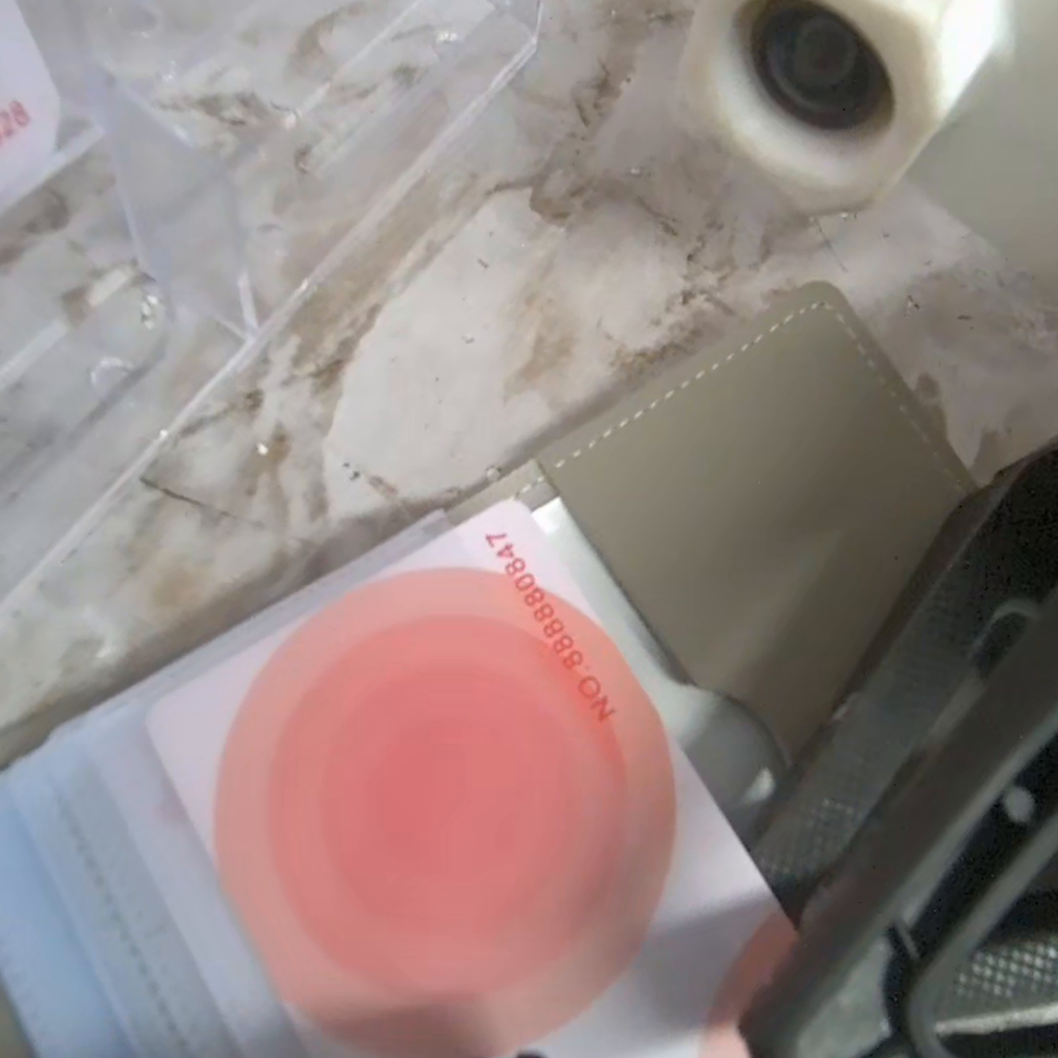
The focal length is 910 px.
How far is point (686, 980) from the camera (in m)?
0.105
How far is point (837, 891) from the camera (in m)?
0.085
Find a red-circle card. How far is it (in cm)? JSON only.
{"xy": [493, 883], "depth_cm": 10.5}
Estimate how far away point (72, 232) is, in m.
0.143
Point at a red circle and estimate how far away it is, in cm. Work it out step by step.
Position in the image: (449, 793)
Edge pixels: (244, 923), (649, 705)
Apparent size = √((649 - 244)² + (923 - 705)²) = 460 px
Real size ≈ 5.3 cm
Depth = focal length × real size / apparent size = 910 × 5.3 / 460 = 10.5 cm
